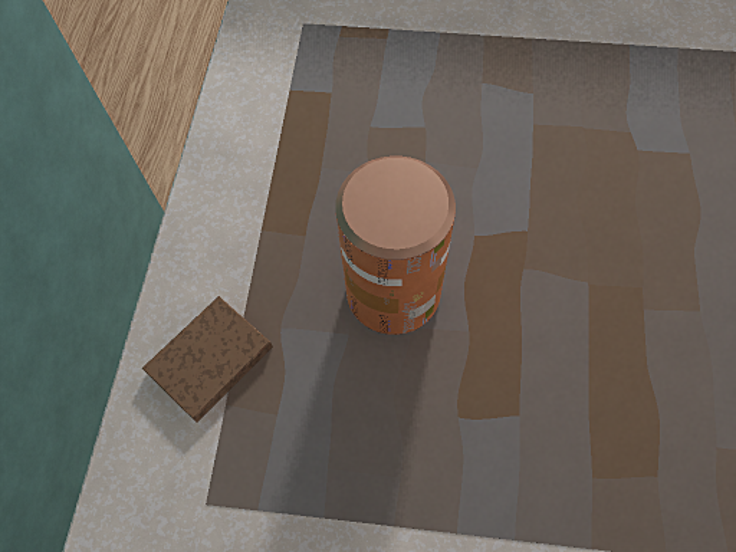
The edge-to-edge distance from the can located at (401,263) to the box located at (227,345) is 5.9 cm.
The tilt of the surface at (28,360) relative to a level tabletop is 90 deg.
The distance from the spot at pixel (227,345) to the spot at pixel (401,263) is 15.3 cm.
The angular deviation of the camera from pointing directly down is 25 deg.
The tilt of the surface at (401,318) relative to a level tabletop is 90 deg.
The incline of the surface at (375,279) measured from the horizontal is 90 deg.
